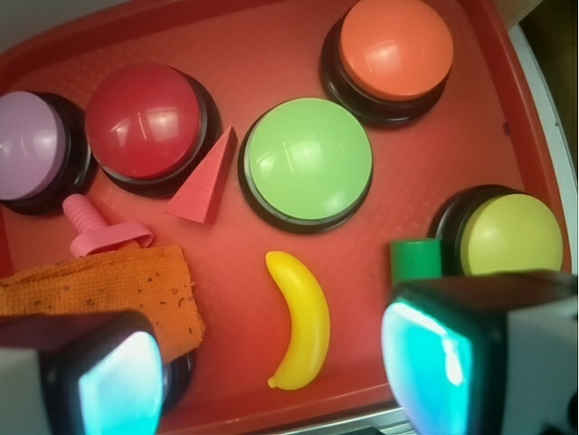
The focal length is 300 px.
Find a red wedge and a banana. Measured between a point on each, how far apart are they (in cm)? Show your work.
Red wedge: pixel (204, 178), depth ≈ 17.8 cm
Banana: pixel (302, 318), depth ≈ 19.1 cm
Gap in the image plane ≈ 10.6 cm
Depth gap = 19.1 - 17.8 = 1.3 cm
Distance = √(gap in the image plane² + depth gap²) = √(10.6² + 1.3²) = 10.7 cm
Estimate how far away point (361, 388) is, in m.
0.193
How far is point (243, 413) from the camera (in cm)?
18.9
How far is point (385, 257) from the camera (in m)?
0.206
